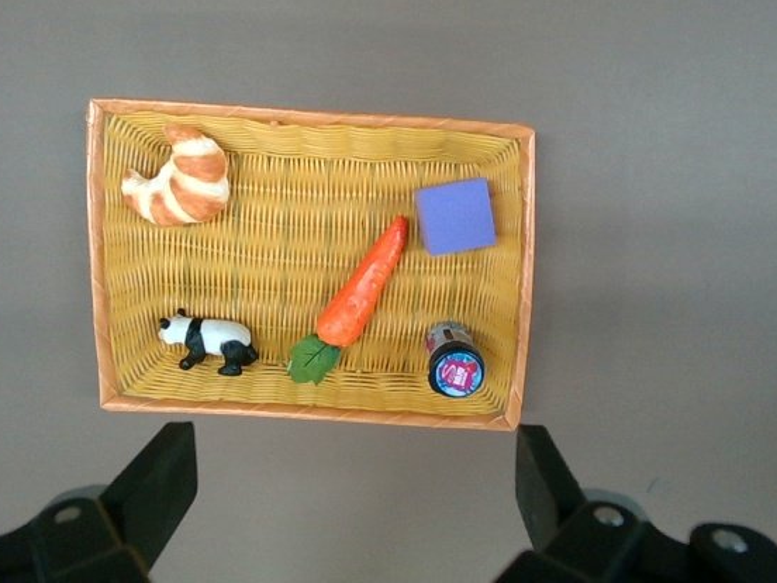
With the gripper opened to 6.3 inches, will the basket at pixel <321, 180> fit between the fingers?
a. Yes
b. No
b
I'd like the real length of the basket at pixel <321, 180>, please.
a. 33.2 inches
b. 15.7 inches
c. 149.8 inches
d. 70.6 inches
b
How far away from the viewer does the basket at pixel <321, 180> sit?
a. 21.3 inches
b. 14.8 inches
a
